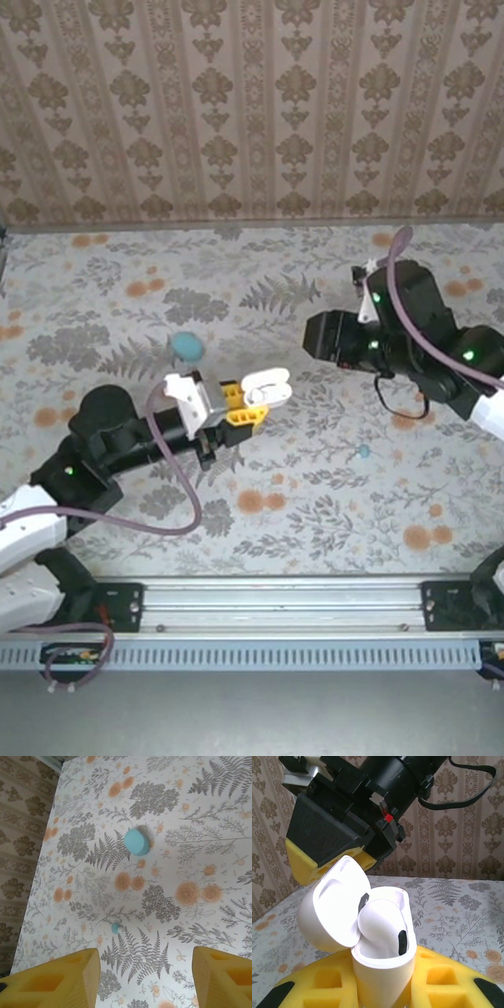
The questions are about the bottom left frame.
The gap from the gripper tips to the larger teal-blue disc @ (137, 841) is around 0.344 m.
